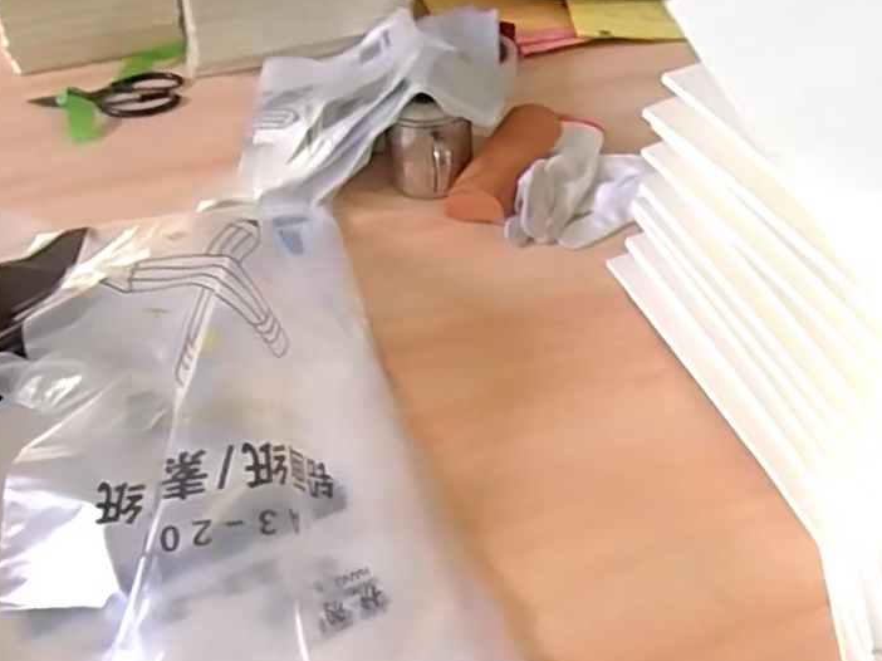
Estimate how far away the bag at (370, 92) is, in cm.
85.2
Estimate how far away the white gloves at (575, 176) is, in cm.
76.5
